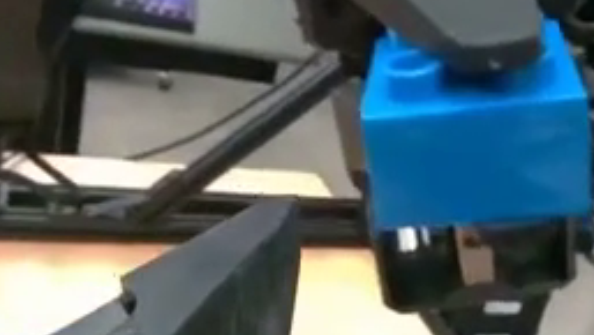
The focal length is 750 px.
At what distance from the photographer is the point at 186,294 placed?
0.08 m

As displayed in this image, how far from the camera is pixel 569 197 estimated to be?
0.10 meters

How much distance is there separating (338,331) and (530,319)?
31.4 cm

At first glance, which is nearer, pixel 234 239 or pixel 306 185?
pixel 234 239

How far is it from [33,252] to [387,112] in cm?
59.0

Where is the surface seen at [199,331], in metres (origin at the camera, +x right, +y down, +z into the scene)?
(-0.008, 0.014, 0.070)

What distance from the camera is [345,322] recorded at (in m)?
0.62

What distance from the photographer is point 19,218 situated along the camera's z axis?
65.7cm

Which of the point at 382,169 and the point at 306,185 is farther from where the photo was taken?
the point at 306,185

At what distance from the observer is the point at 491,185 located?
106mm

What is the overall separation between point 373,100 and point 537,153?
2.5 cm

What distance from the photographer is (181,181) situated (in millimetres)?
695

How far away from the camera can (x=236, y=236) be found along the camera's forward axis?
0.09 m

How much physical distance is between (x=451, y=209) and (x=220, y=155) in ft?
1.95

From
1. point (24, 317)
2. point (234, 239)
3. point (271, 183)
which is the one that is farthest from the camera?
point (271, 183)

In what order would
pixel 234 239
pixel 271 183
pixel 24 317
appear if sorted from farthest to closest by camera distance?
pixel 271 183 → pixel 24 317 → pixel 234 239

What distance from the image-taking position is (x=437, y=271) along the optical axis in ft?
0.71

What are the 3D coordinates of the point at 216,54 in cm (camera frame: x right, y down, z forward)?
(-11.8, -17.4, 116.3)

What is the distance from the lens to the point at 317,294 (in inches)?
25.91

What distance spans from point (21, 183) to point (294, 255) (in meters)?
0.62

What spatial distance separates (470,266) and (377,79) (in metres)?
0.12

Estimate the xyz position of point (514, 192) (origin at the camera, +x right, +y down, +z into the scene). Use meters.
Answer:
(0.031, 0.004, 0.105)
